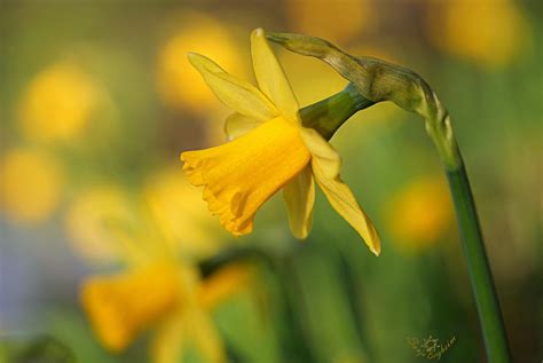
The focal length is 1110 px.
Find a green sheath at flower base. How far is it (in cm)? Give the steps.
Pixel: (384, 86)
Opposite edges: (269, 33), (459, 157)
Apparent size = sqrt((459 - 269)^2 + (157 - 33)^2) = 227 px
Physical size: about 4.4 cm
Depth = focal length * physical size / apparent size = 1110 * 4.4 / 227 = 21.5 cm
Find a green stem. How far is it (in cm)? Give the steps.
Pixel: (479, 267)
Opposite edges: (461, 157), (500, 361)
Apparent size = sqrt((500 - 461)^2 + (361 - 157)^2) = 208 px
Physical size: about 4.0 cm
Depth = focal length * physical size / apparent size = 1110 * 4.0 / 208 = 21.3 cm
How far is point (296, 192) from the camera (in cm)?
24.0
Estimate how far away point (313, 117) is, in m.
0.222
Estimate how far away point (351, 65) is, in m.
0.212
